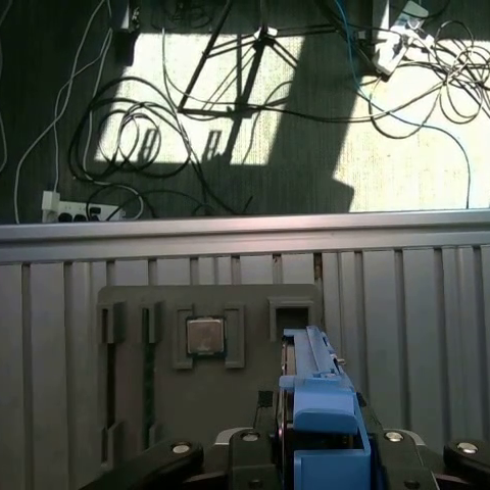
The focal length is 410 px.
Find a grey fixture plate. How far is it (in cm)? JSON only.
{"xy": [146, 398], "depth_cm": 36.4}
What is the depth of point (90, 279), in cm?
38.6
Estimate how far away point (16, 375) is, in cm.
37.8
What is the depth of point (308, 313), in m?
0.365
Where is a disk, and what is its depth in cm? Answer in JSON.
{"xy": [320, 379], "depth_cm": 13.1}
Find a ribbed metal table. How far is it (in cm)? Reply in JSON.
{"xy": [453, 306], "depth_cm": 40.0}
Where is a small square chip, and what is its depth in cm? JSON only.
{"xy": [205, 334], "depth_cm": 36.6}
